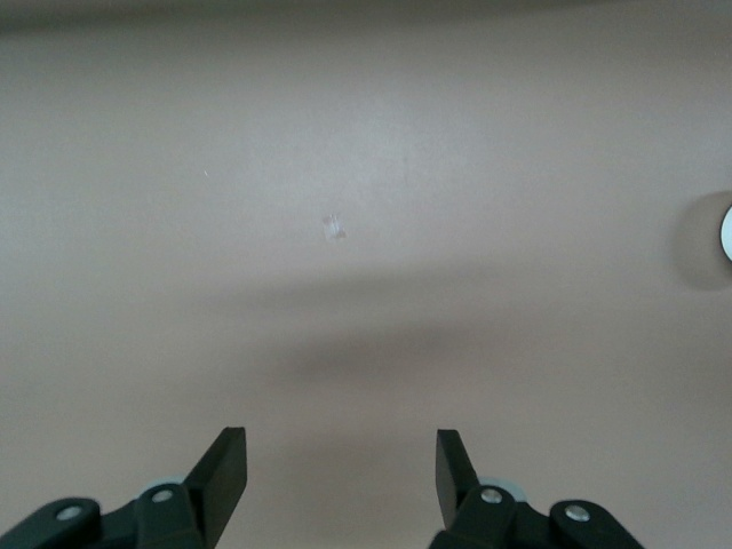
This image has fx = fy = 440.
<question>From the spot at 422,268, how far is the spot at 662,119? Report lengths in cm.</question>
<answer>33.0 cm.</answer>
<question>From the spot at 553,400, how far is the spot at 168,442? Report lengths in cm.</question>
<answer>49.0 cm.</answer>
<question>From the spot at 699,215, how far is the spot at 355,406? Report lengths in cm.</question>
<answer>47.9 cm.</answer>
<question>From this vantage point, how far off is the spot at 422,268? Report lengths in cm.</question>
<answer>53.3 cm.</answer>
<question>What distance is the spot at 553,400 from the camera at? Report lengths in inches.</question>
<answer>22.0 in.</answer>
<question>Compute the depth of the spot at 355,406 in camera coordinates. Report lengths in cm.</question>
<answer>55.5 cm.</answer>
